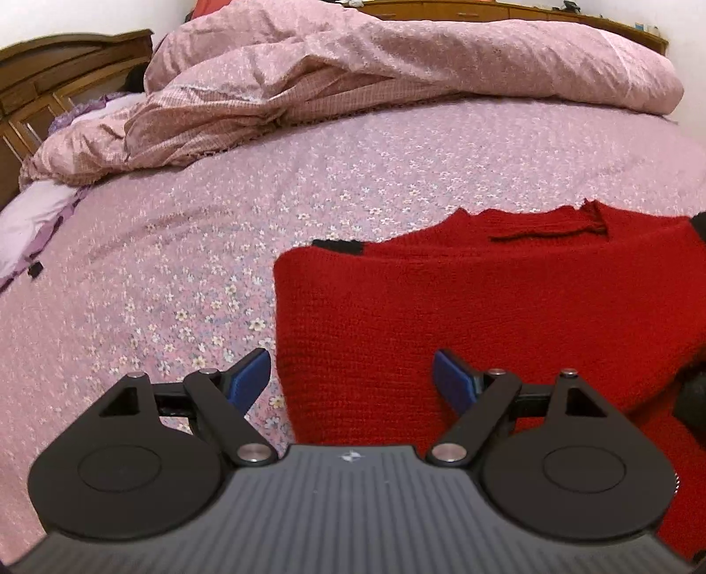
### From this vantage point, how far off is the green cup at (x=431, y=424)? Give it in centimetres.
This photo doesn't show any green cup.

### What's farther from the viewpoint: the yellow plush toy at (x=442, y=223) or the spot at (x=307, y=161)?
I can't find the yellow plush toy in this picture.

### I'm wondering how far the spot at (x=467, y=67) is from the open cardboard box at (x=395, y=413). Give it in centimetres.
I can't find the open cardboard box in this picture.

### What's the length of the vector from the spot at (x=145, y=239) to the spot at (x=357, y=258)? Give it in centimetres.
30.3 cm

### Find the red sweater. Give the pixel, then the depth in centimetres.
(x=463, y=318), 17.5 cm

